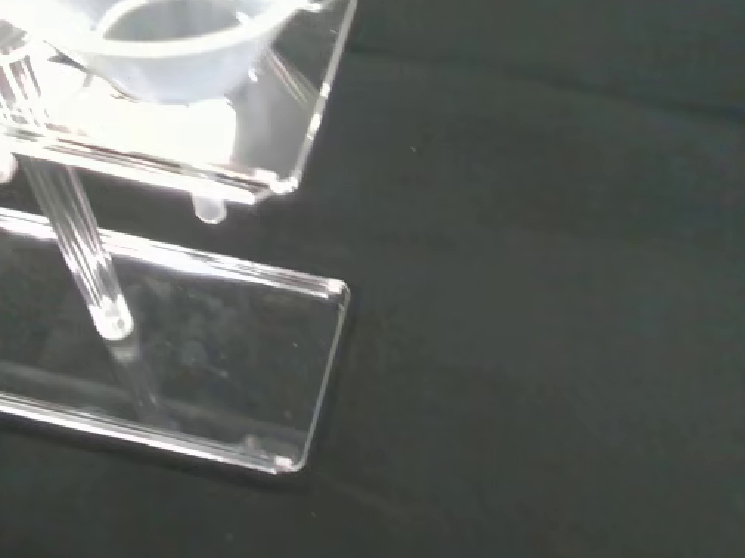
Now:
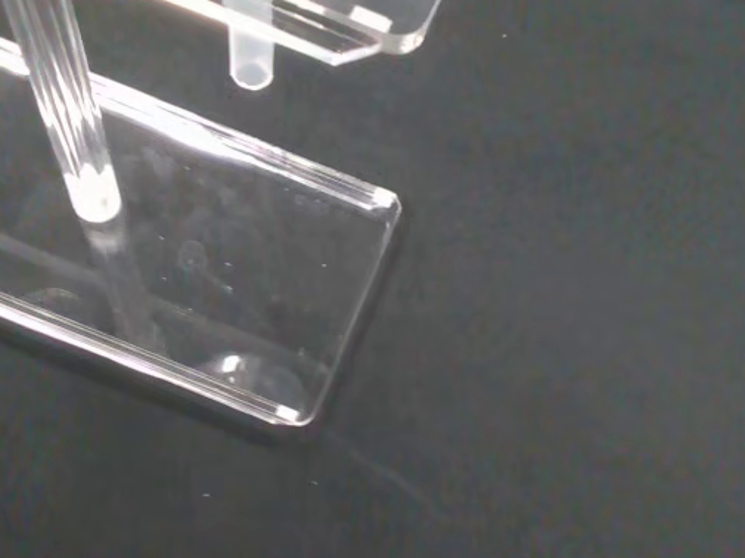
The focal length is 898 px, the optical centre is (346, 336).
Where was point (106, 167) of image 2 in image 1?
[119, 296]
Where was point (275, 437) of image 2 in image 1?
[277, 484]
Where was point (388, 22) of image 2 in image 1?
[275, 174]
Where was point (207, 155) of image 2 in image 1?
[194, 275]
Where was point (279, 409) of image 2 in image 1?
[276, 459]
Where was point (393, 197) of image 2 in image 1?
[342, 284]
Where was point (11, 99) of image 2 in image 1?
[40, 257]
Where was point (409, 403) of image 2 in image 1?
[377, 440]
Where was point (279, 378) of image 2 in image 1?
[273, 437]
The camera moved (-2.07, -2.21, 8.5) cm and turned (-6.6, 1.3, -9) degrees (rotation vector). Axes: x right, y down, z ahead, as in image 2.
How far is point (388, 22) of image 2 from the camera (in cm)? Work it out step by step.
In image 1: (275, 174)
Lens distortion: small
Corrected for the turn = (275, 174) rotated by (6.6, -1.3, 9) degrees = (288, 53)
Disparity in x = 288 - 388 = -100 px
Pixels from centre = 288 - 346 = -58 px
Depth = (focal length * move right - pixels from centre * move ahead) / disparity = (898 * (-2.07) - (-58) * 8.5) / (-100) = (-1858.86 - (-493)) / (-100) = -1365.86 / (-100) = 13.7 cm
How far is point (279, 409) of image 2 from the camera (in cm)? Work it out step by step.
In image 1: (276, 459)
Lens distortion: small
Corrected for the turn = (276, 459) rotated by (6.6, -1.3, 9) degrees = (246, 341)
Disparity in y = 341 - 409 = -68 px
Pixels from centre = 341 - 336 = 5 px
Depth = (focal length * move down - pixels from centre * move ahead) / disparity = (898 * (-2.21) - 5 * 8.5) / (-68) = (-1984.58 - 42.5) / (-68) = -2027.08 / (-68) = 29.8 cm
